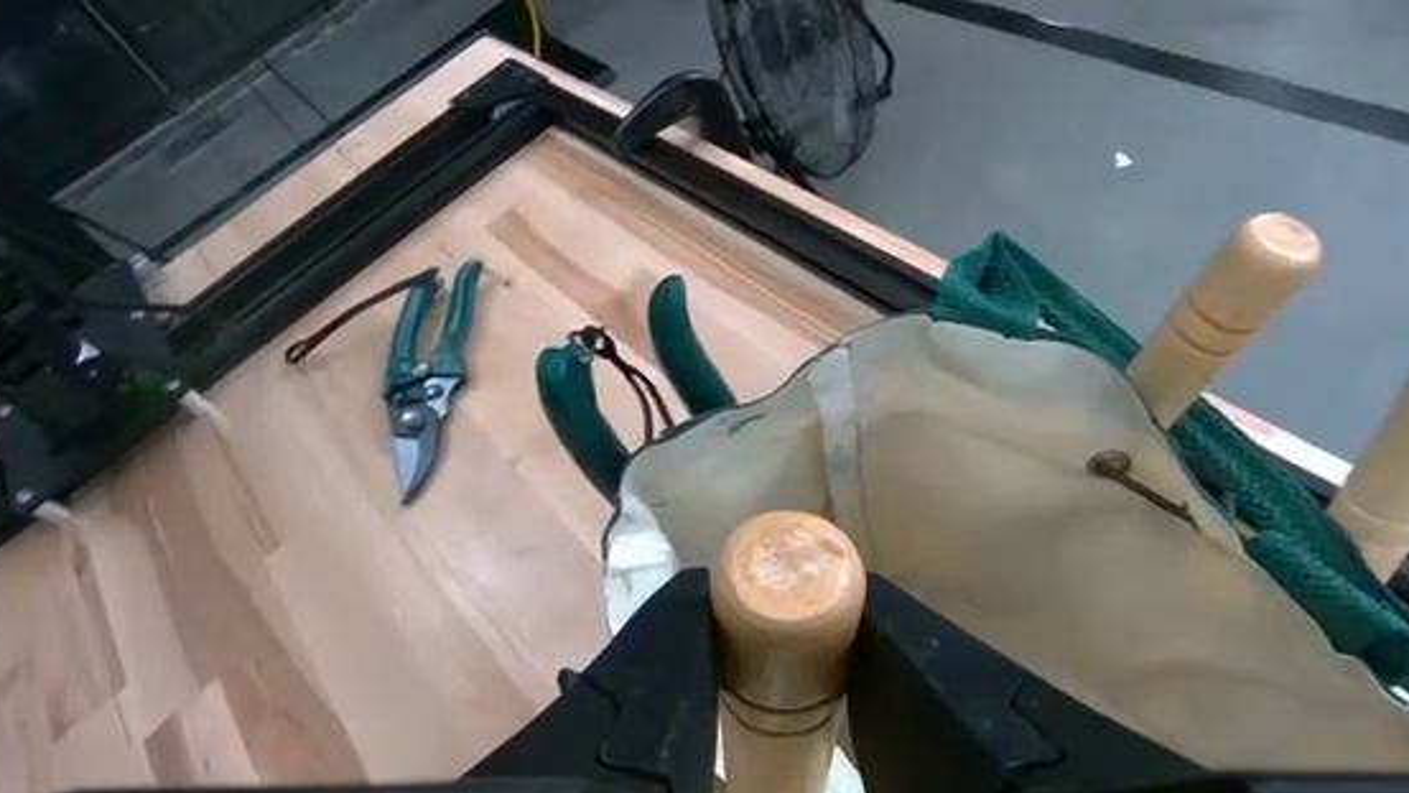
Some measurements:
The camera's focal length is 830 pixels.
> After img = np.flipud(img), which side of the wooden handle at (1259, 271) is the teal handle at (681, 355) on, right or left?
left
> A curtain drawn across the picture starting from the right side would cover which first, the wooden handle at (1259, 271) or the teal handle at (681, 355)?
the wooden handle
